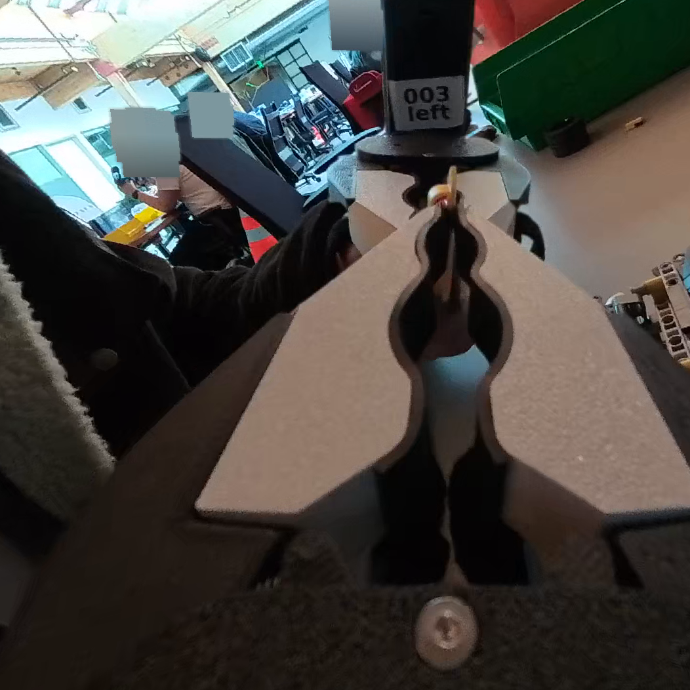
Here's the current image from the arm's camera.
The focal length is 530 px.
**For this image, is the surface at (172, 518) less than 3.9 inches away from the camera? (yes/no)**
yes

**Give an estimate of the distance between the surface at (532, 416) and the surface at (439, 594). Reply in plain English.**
Best guess: 1.1 inches.

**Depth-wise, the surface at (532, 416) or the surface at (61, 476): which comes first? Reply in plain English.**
the surface at (532, 416)

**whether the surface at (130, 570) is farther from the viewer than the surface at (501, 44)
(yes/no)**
no

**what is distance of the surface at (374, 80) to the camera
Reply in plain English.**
120.2 inches or so.

